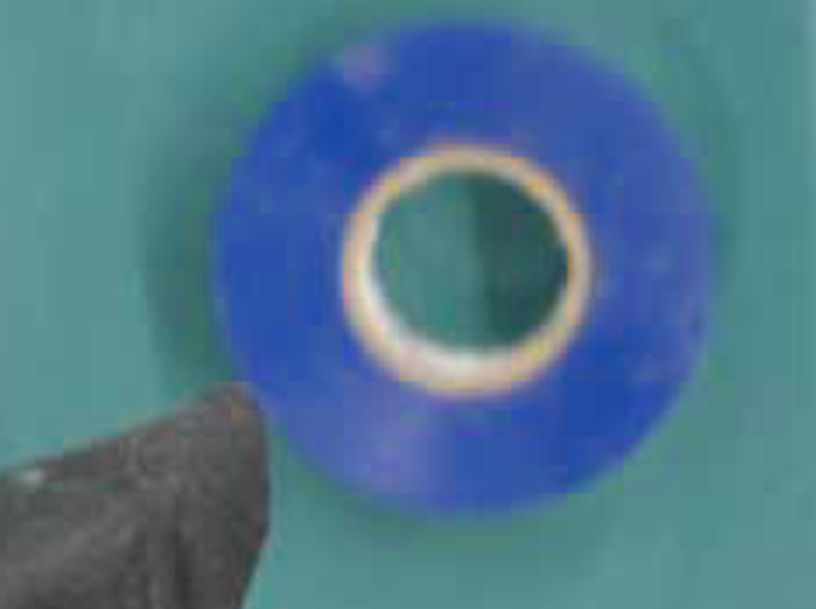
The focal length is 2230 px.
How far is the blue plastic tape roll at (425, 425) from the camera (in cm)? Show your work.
Physical span ≈ 7.4 cm
Edge pixels: (218, 267), (712, 267)
Span in the image = 712 − 218 = 494 px
Distance = focal length × physical span ÷ span in the image = 2230 × 7.4 ÷ 494 = 33.4 cm
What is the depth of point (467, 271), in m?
0.353
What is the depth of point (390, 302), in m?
0.353
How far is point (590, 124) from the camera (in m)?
0.333
